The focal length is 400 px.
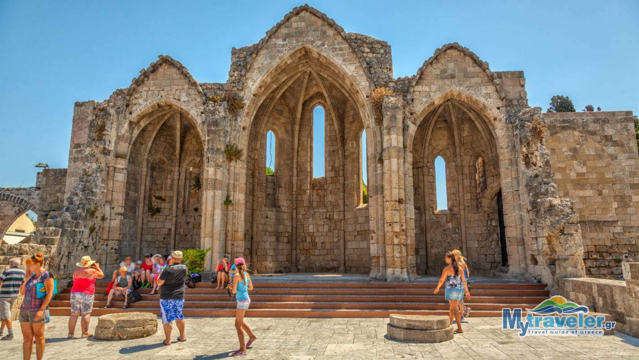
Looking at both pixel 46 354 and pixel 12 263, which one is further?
pixel 12 263

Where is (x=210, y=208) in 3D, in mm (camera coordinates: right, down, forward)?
(-3910, 1004, 14188)

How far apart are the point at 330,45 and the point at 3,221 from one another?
21965 mm

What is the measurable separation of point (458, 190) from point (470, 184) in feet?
1.79

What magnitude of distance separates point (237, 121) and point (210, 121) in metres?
1.07

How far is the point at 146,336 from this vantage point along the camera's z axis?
7.50m

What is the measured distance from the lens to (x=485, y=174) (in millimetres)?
17312

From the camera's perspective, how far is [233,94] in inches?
601

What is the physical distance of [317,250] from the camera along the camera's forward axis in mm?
18016

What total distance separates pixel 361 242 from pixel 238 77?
27.8 ft

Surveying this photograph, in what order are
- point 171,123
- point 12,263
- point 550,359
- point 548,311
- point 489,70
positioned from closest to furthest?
point 550,359, point 12,263, point 548,311, point 489,70, point 171,123

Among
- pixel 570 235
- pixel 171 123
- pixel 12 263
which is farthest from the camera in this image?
pixel 171 123

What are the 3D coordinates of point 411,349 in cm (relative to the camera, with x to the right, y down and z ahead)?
(149, 274, 640)

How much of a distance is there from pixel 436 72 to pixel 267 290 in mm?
9884

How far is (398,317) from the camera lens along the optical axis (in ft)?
23.8

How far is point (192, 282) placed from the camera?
11812 mm

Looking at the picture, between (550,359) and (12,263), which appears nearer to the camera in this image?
(550,359)

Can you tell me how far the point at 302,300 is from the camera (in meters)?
10.8

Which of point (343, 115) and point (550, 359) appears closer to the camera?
point (550, 359)

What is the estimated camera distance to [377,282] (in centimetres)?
1222

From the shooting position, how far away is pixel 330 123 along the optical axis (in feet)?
61.4

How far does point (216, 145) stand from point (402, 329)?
9884 mm

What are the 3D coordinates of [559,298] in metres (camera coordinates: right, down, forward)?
(5.88, 2.89, 9.74)
